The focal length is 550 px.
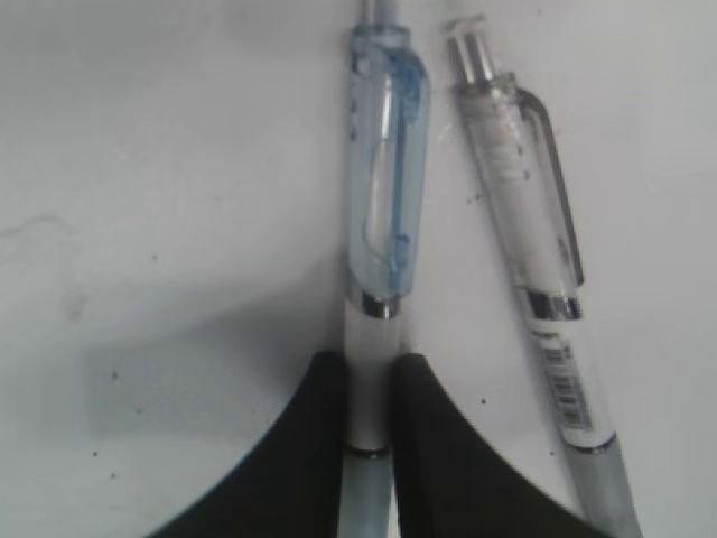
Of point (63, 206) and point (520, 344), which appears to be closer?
point (63, 206)

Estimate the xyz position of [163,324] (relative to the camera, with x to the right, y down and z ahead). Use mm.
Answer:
(-39, 15, 110)

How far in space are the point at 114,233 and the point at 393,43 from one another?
2.44 inches

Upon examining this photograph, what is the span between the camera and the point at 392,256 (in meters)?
0.106

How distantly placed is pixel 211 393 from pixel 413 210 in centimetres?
5.7

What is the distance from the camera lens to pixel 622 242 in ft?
0.388

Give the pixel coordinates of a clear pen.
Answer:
[374,224]

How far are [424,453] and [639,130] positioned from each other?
0.077 m

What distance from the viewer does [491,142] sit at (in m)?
0.102

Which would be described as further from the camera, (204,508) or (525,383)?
(525,383)

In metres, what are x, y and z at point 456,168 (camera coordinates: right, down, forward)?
(0.019, -0.016, 0.109)

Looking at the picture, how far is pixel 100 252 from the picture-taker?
104 millimetres

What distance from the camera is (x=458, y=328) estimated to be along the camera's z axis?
11.9 centimetres

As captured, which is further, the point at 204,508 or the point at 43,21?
the point at 43,21

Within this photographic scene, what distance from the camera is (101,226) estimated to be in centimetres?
10.3

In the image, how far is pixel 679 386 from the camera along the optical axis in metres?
0.131

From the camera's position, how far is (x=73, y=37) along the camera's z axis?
0.093 m

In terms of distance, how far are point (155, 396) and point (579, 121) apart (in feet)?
0.335
